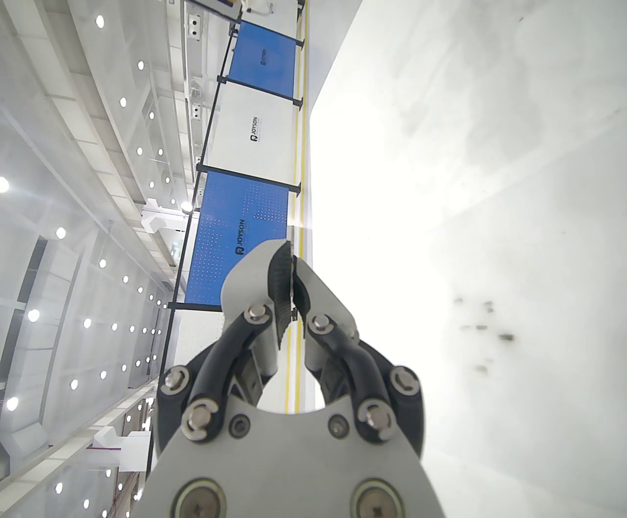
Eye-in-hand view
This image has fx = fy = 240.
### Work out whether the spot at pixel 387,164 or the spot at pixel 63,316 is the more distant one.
the spot at pixel 63,316

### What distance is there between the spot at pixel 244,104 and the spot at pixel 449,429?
3.44 m

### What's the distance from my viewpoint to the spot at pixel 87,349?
4.08 m

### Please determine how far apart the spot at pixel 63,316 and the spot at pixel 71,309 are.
0.18 m

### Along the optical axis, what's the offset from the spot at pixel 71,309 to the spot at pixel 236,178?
-1.23 m

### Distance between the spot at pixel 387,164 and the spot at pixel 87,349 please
5.74 m

